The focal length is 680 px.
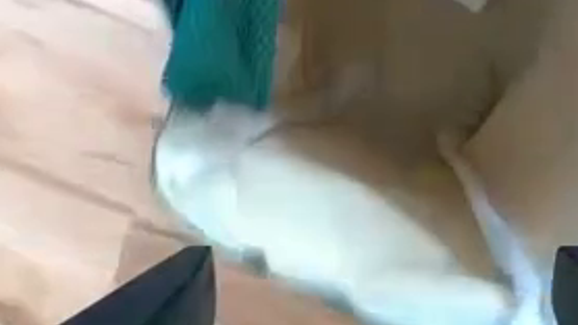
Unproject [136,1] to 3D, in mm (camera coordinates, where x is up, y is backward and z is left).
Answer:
(65, -276, 61)

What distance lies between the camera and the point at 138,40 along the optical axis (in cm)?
28.1

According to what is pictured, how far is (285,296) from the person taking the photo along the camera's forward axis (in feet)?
1.00

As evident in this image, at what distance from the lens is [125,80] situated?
28.7 cm

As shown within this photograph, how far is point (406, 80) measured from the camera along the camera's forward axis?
0.26m

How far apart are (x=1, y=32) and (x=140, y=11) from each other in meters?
0.06

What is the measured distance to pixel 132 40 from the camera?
28.1 cm

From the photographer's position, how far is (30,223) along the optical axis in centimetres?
31.7

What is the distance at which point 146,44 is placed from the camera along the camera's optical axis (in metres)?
0.28

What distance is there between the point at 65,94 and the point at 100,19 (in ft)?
0.12

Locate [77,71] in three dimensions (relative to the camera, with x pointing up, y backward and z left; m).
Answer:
(0.038, -0.290, 0.089)

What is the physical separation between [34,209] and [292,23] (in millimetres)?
149

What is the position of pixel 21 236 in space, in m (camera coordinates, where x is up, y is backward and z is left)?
(-0.034, -0.321, 0.124)

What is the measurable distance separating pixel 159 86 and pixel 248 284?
0.315ft

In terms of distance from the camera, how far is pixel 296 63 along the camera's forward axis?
26.3 cm

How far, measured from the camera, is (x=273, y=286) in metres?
0.30
